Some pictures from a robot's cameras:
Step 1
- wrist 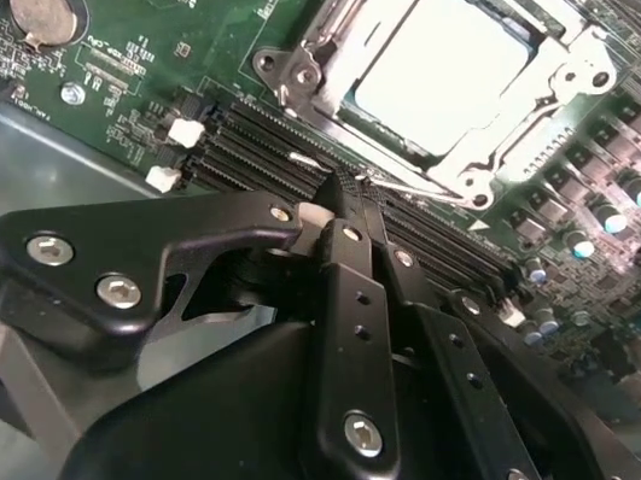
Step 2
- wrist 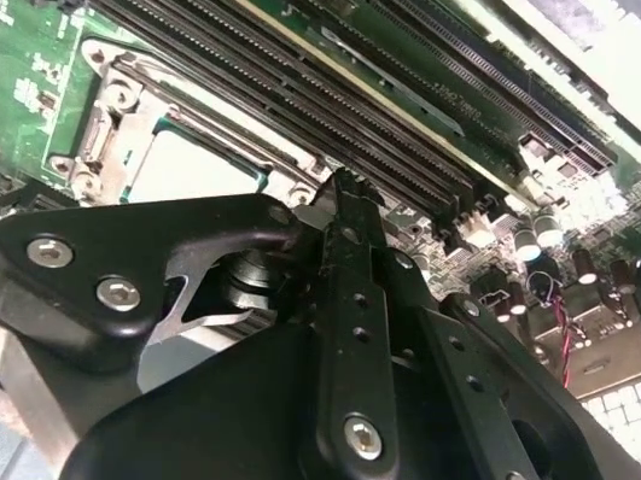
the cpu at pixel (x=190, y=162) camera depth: 16.5 cm
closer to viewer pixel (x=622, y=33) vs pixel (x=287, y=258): Pixel (x=622, y=33)
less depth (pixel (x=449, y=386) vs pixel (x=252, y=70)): Pixel (x=449, y=386)
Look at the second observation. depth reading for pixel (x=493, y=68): 12.7 cm
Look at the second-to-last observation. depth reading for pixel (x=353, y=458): 6.0 cm
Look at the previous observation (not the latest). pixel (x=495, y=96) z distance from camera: 15.3 cm
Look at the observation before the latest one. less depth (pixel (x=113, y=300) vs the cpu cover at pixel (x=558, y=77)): Pixel (x=113, y=300)
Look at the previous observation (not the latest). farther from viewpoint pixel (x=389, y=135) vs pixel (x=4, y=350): Pixel (x=389, y=135)
